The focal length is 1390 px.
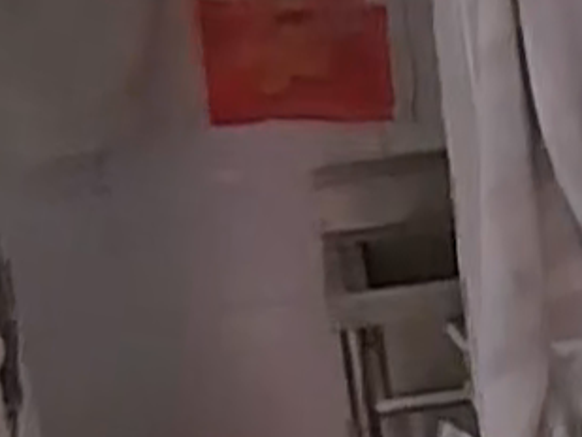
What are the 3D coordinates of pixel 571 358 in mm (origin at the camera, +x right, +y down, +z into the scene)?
(254, 127, 1253)

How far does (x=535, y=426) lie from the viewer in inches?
63.77

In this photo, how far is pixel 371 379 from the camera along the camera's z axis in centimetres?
247.8

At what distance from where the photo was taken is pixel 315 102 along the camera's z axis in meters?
2.70

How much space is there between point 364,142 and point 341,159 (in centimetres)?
8.3

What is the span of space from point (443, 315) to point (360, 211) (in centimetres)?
66.4

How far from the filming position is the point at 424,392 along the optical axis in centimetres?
243.8

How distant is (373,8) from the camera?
93.47 inches

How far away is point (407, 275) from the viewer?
8.110ft

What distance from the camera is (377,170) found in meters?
2.83

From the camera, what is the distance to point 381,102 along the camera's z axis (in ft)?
8.50

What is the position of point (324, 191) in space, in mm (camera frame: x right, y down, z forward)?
(70, -57, 2878)

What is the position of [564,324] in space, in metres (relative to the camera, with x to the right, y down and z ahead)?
(0.299, 0.116, 1.511)

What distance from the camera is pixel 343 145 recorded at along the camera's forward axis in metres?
2.78
